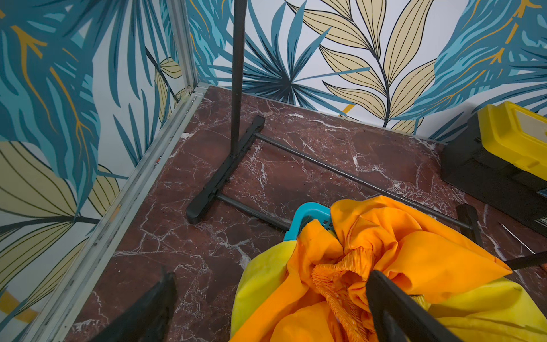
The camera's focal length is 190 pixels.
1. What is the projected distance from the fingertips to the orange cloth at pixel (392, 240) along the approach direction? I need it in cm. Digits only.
11.6
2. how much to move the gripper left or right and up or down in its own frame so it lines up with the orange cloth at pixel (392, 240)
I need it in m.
0.150 to the right and 0.095 down
